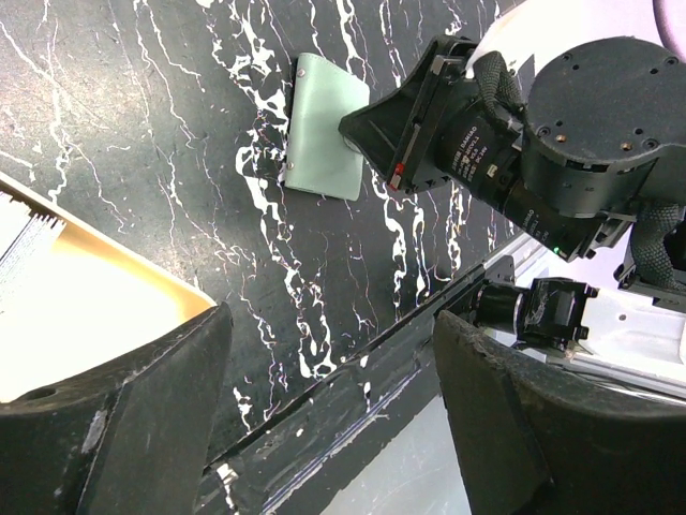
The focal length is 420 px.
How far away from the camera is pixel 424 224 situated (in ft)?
1.548

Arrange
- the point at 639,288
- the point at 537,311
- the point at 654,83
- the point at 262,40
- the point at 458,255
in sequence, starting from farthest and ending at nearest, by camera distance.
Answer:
the point at 458,255, the point at 537,311, the point at 262,40, the point at 639,288, the point at 654,83

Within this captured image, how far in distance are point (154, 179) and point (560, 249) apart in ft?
0.805

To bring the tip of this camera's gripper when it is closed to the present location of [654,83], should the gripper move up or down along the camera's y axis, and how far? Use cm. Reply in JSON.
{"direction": "up", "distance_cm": 8.4}

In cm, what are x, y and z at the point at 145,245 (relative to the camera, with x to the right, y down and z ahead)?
(-12.0, -1.0, 26.5)

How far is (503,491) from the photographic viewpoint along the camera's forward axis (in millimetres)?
84

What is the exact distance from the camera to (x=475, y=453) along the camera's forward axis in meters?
0.100

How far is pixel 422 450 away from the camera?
0.524 metres

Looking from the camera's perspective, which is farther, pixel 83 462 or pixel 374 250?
pixel 374 250

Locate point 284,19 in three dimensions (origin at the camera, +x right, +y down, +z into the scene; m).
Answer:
(-0.039, -0.183, 0.317)

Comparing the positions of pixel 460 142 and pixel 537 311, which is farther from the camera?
pixel 537 311

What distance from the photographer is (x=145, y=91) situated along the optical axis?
0.255m

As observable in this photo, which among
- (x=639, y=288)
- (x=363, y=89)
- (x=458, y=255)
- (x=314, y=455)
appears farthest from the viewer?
(x=458, y=255)

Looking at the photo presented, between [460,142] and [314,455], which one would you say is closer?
[460,142]

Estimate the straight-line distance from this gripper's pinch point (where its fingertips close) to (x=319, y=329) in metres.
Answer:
0.233

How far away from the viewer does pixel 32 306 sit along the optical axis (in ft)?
0.745

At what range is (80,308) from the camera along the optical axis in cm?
24.3

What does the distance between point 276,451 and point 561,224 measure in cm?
28.7

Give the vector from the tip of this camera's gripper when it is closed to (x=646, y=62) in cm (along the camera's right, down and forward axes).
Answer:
(11.8, -9.2, 0.5)

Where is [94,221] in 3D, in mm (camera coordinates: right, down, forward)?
(-141, -23, 244)

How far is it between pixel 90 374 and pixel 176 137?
220 millimetres

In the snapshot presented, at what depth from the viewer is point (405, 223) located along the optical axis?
448 mm

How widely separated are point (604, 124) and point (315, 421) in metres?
0.329

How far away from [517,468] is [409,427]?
45.2cm

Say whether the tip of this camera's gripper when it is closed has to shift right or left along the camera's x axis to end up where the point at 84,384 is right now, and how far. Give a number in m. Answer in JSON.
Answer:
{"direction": "left", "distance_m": 0.045}

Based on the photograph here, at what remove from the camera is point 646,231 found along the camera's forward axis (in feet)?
0.665

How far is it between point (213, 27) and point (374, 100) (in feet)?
0.543
